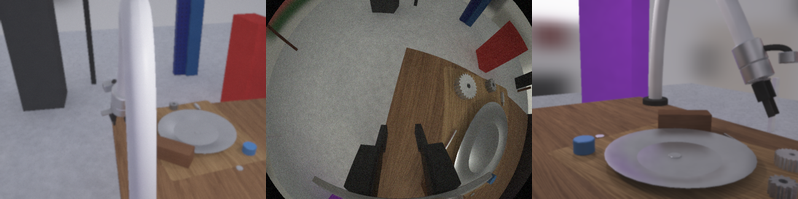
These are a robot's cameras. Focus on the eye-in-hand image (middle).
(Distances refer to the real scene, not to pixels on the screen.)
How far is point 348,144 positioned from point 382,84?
2.240 ft

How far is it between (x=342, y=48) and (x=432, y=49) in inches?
43.27

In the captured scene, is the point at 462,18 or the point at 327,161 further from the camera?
the point at 462,18

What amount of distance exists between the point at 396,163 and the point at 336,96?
37.14 inches

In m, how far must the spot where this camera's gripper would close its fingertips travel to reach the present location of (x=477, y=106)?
0.20

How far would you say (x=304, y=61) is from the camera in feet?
2.88

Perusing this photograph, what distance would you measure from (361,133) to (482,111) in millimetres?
877

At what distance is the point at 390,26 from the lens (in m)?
0.98

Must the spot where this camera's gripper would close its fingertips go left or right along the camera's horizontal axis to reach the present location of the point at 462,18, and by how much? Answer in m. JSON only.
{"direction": "right", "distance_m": 1.238}

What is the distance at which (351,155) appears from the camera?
0.75m

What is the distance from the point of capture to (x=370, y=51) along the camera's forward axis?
2.987 feet

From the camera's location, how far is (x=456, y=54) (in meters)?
0.95

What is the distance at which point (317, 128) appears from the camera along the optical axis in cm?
76.2

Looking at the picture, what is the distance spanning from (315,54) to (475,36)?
2.81 metres

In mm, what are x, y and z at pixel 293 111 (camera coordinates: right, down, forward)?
(-1598, 177, 761)

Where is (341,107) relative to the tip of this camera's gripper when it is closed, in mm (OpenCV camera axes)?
(-578, 38, 700)

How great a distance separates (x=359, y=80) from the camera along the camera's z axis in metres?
0.86

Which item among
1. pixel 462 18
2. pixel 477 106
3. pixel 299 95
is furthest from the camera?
pixel 462 18

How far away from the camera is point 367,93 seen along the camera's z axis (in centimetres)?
84.2

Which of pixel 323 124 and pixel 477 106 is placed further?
pixel 323 124

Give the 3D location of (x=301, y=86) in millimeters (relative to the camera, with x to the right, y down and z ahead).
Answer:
(-1414, -191, 821)

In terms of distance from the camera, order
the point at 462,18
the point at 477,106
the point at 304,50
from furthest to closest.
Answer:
1. the point at 462,18
2. the point at 304,50
3. the point at 477,106

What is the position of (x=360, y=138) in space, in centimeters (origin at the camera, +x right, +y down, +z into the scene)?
(-36.2, 36.7, 77.8)

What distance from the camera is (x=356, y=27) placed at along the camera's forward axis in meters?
0.97

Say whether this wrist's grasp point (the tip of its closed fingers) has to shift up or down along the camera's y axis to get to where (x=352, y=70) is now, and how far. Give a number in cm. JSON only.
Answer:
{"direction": "up", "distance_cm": 33.7}

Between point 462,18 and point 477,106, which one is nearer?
point 477,106

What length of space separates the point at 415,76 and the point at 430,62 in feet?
0.16
